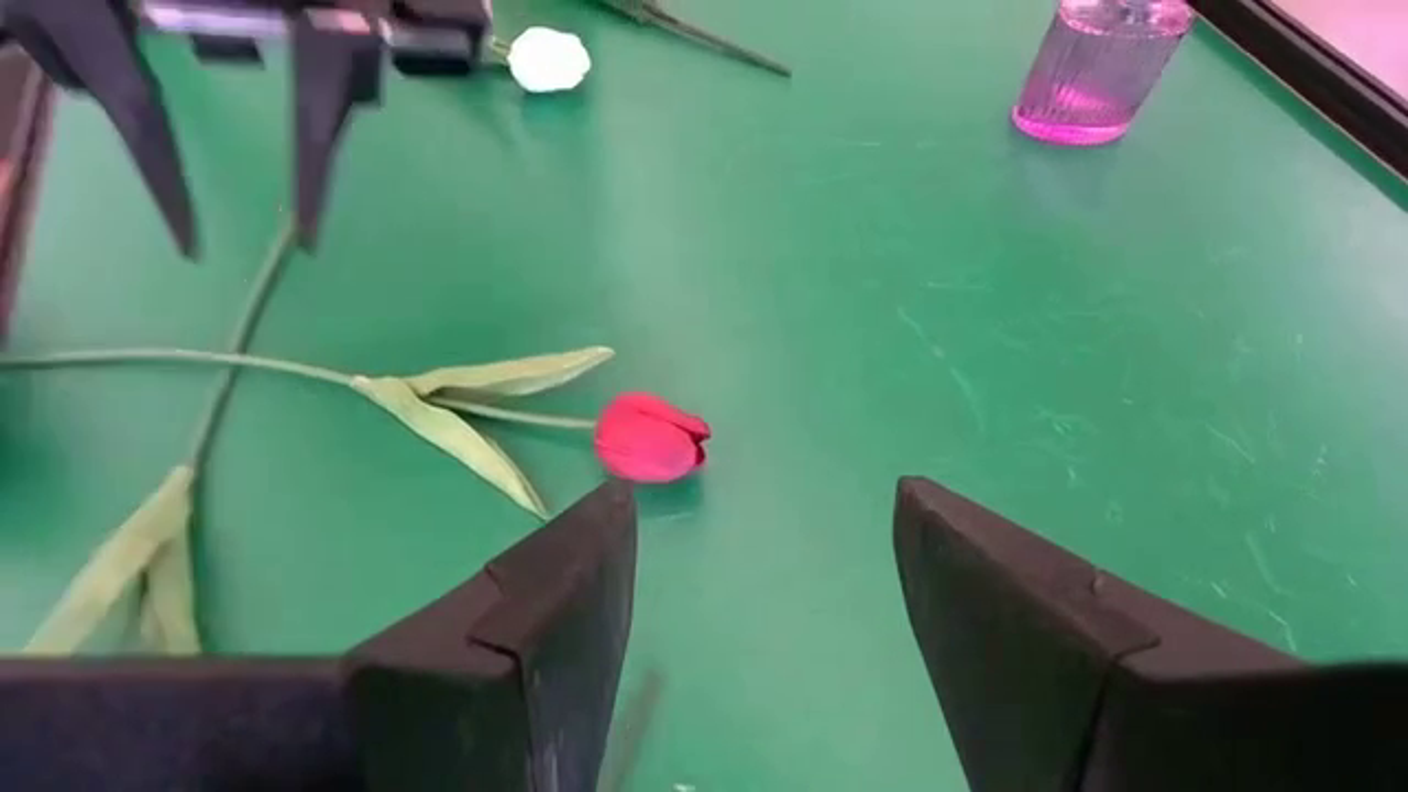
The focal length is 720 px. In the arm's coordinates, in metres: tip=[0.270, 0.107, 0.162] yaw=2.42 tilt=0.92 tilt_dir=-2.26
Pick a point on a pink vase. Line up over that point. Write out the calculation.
Pink vase: pixel (1101, 80)
Spot straight below the gripper: (753, 698)
Offset right in the picture: about 0.198 m
Offset up in the picture: about 0.305 m
Picture right, in the arm's axes = (cos(yaw), sin(yaw)) = (cos(2.42), sin(2.42)) = (-0.751, 0.661)
Picture up, in the arm's axes = (-sin(yaw), cos(yaw)) = (-0.661, -0.751)
Move = offset right * picture right + offset up * picture up = 0.198 * (-0.751, 0.661) + 0.305 * (-0.661, -0.751) = (-0.350, -0.098) m
Goal = tip + move = (0.270, 0.107) + (-0.350, -0.098) = (-0.080, 0.009) m
Length of the move = sqrt((-0.350)^2 + (-0.098)^2) = 0.363 m
Lined up already (within 0.02 m)? 0.363 >= 0.02, so no
